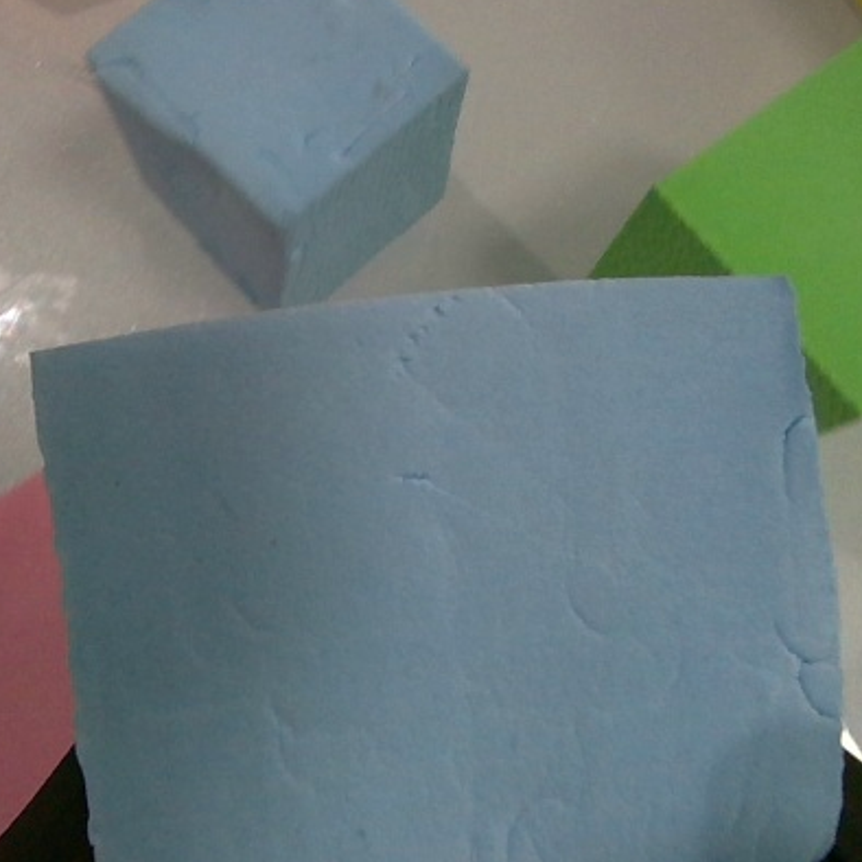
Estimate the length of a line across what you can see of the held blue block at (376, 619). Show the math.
Physical span ≈ 5.7 cm
Edges: (70, 639), (834, 590)
Apparent span = √((834 - 70)² + (639 - 590)²) = 766 px
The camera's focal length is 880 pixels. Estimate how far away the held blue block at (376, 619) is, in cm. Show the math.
Distance from the camera = focal length · physical span / apparent span = 880 · 5.7 / 766 = 6.5 cm
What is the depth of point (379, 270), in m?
0.24
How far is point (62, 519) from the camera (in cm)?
6.6
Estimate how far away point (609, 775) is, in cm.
6.2
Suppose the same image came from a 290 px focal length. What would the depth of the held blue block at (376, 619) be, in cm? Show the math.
Distance from the camera = focal length · physical span / apparent span = 290 · 5.7 / 766 = 2.2 cm
